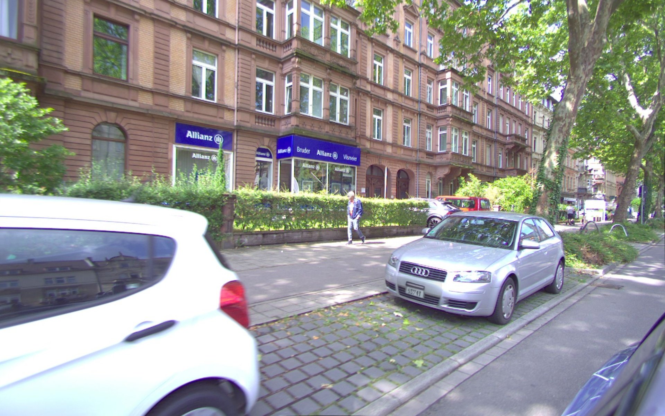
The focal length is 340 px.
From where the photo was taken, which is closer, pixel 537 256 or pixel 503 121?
pixel 537 256

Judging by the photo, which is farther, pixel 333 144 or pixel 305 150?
pixel 333 144

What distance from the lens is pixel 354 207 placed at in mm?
11603

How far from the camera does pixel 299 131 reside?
1691cm

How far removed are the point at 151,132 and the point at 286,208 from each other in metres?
7.12

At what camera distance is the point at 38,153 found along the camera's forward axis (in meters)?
7.64

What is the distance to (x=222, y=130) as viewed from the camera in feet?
52.2

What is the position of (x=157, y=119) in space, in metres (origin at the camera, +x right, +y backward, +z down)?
(-6.95, -13.97, -3.31)

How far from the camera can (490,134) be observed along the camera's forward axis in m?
35.7

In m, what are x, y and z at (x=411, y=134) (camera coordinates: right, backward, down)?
(6.48, -26.61, -5.16)

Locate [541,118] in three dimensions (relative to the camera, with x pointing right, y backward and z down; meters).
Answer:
(29.43, -47.30, -11.26)

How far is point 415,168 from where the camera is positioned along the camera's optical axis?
26781 millimetres

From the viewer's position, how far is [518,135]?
127ft

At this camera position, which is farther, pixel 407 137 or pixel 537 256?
pixel 407 137

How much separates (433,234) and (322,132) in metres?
13.4

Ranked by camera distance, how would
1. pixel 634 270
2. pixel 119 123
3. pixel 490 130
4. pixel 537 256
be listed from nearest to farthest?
pixel 537 256 < pixel 634 270 < pixel 119 123 < pixel 490 130

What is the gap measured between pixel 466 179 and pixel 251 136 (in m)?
22.8

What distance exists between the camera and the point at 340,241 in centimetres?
1213

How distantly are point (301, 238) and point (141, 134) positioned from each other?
25.8ft

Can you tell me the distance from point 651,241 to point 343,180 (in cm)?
1602

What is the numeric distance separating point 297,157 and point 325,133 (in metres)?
2.39

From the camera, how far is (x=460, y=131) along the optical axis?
98.2ft

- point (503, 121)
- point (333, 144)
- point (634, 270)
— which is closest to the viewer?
point (634, 270)
